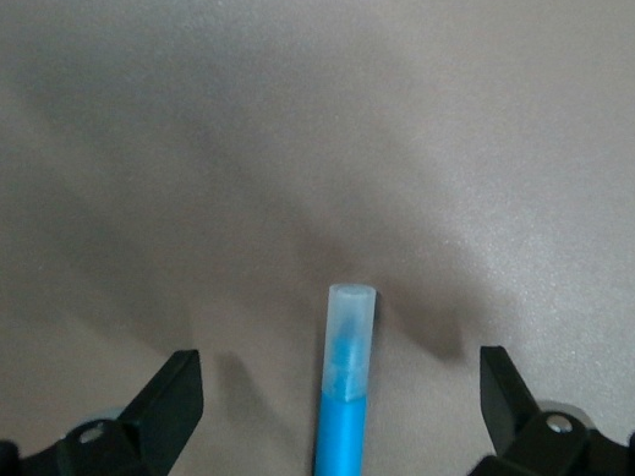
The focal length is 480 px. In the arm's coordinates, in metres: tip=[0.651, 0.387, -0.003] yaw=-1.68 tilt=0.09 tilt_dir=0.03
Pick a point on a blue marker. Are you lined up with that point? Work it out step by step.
Blue marker: at (346, 379)
Where the gripper would land: (341, 356)
Offset right in the picture ≈ 0.002 m
Offset up in the picture ≈ -0.004 m
Picture right, in the arm's axes = (cos(yaw), sin(yaw)) = (cos(-1.68), sin(-1.68)) = (-0.109, -0.994)
Picture up, in the arm's axes = (-sin(yaw), cos(yaw)) = (0.994, -0.109)
Move = offset right * picture right + offset up * picture up = 0.002 * (-0.109, -0.994) + (-0.004) * (0.994, -0.109) = (-0.004, -0.002) m
New position = tip + move = (0.651, 0.387) + (-0.004, -0.002) = (0.647, 0.385) m
Length of the move = sqrt((-0.004)^2 + (-0.002)^2) = 0.004 m
Lined up (within 0.02 m)? 0.004 < 0.02, so yes
